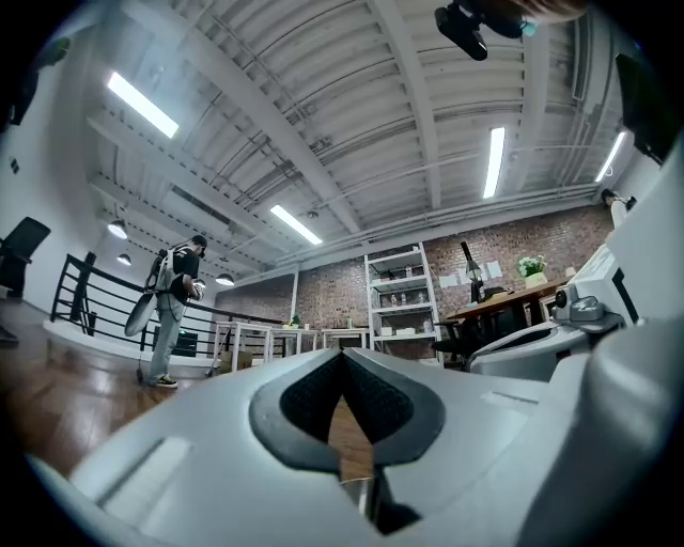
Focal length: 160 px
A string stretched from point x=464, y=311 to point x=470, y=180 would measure 2.83 metres.
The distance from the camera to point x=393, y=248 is 3.36 metres.
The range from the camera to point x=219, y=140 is 1.59 metres.
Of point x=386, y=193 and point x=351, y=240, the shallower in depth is point x=386, y=193.
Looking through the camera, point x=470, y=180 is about 2.19 metres away.
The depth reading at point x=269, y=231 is 3.53 metres.
